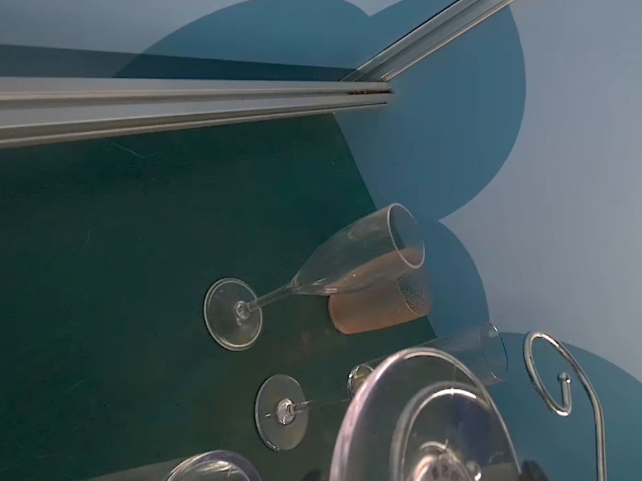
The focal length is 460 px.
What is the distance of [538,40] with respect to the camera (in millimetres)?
634

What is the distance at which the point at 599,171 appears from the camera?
63.6 cm

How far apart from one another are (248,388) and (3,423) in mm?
189

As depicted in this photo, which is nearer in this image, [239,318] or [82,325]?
[82,325]

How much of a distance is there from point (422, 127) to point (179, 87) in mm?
460

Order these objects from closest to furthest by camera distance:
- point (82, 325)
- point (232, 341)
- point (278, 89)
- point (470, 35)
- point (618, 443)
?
point (82, 325), point (232, 341), point (278, 89), point (470, 35), point (618, 443)

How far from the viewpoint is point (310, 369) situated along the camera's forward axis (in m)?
0.543

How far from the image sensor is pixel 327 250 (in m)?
0.400

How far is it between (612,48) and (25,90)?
2.203 feet

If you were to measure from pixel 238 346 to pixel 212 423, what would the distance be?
7.0cm

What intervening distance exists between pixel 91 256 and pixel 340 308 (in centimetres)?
28.3

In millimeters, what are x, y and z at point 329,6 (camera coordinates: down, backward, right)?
(-233, -493, 13)

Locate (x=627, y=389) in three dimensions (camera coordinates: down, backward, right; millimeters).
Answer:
(243, -702, 529)

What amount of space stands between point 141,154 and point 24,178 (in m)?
0.099

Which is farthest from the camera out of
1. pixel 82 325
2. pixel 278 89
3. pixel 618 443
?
pixel 618 443

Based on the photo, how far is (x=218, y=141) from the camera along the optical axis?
1.826 ft

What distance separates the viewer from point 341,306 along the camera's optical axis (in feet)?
1.950

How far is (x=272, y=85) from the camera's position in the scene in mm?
525

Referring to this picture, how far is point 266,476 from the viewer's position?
458 millimetres

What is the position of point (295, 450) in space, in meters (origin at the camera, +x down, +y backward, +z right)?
(0.199, -0.491, -0.019)

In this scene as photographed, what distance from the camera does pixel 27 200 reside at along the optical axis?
39.2 cm

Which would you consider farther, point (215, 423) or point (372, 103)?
point (372, 103)

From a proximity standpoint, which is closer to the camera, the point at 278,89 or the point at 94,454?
the point at 94,454
